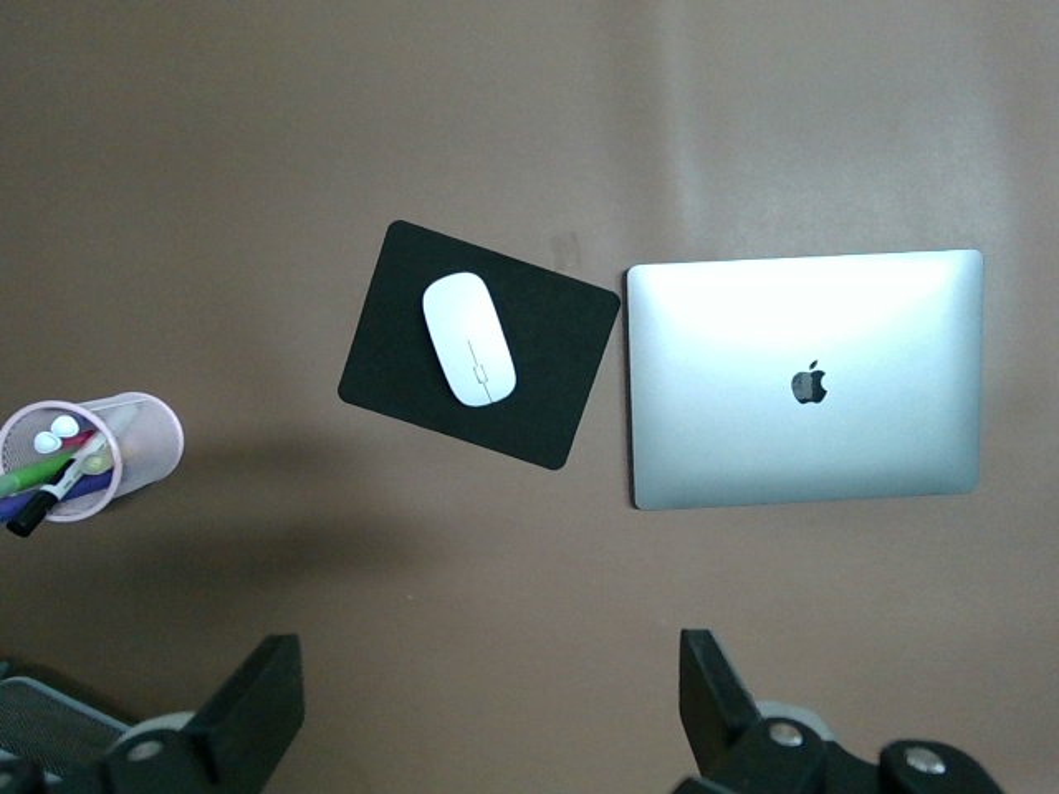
(1) Which would be harder to squeeze onto a nearly full shelf, the mouse or the silver laptop?
Solution: The silver laptop.
(2) Held up at the same distance, which would hide a larger area of the wall behind it, the silver laptop or the mouse?
Solution: The silver laptop.
(3) Starting at the mouse in the picture, which direction, right or left, leads horizontally to the silver laptop?
Solution: Right.
(4) If the silver laptop drifted to the left in the image and the mouse didn't move, would the two get closer horizontally?
Solution: Yes.
